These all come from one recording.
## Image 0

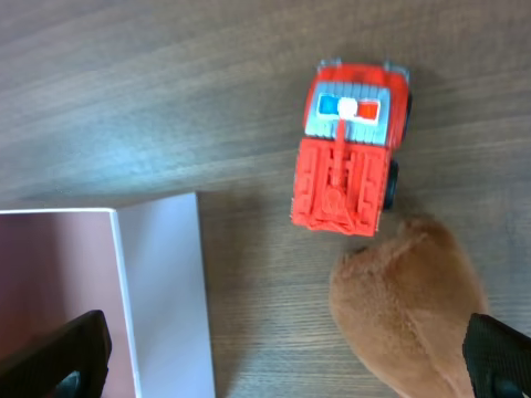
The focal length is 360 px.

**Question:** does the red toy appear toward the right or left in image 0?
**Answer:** Right

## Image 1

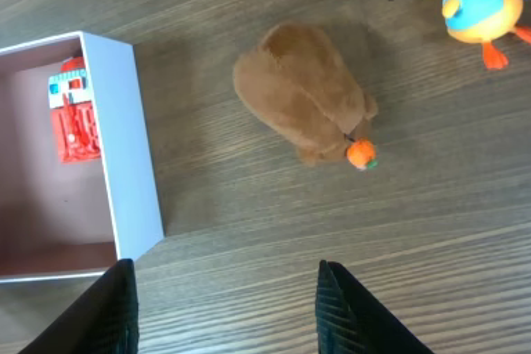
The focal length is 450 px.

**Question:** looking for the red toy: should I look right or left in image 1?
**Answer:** Left

